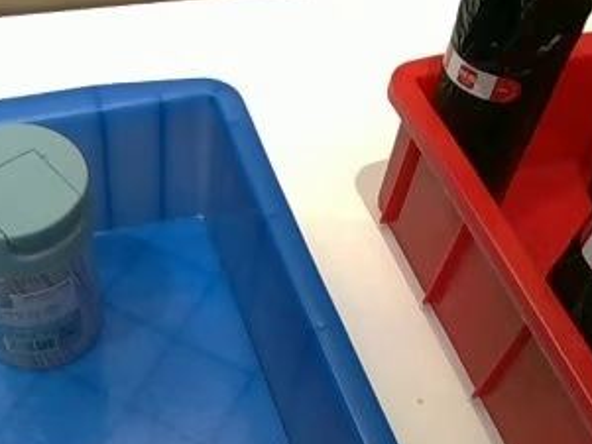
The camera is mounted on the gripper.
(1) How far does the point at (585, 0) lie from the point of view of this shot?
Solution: about 256 millimetres
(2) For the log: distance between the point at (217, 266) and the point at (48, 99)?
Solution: about 95 millimetres
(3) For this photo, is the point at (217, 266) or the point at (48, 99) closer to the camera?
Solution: the point at (48, 99)
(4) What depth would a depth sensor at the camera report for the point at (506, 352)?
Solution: about 275 millimetres
